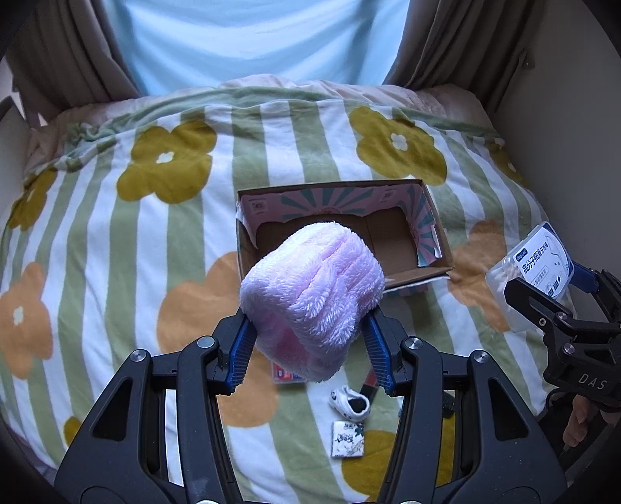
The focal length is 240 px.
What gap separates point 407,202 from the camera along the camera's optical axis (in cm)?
43.6

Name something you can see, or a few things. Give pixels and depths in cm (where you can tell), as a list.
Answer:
- flower-patterned striped blanket (116, 240): 35.4 cm
- open brown cardboard box (436, 240): 36.3 cm
- clear plastic floss-pick case (539, 259)
- fluffy pink rolled towel (312, 294): 7.9 cm

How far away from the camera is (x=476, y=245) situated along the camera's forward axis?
0.46 metres

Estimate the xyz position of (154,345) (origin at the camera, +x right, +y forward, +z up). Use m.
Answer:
(-0.258, 0.303, -0.177)

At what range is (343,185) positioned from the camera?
14.45 inches

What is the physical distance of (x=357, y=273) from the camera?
9.2 centimetres

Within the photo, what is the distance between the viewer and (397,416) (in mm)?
293

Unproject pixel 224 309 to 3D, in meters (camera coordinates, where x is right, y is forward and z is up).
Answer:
(-0.141, 0.361, -0.117)

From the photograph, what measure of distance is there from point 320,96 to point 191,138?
1.155ft

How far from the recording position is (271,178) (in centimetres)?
44.7

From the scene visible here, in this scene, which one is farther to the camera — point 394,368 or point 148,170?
point 148,170

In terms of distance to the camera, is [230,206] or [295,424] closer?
[295,424]

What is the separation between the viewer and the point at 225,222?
42.0 centimetres

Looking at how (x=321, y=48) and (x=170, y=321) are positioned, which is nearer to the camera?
(x=170, y=321)

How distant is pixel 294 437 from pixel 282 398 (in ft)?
0.23

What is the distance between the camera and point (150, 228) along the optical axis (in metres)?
0.38

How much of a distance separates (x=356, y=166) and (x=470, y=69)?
0.81 metres

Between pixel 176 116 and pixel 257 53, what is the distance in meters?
0.46
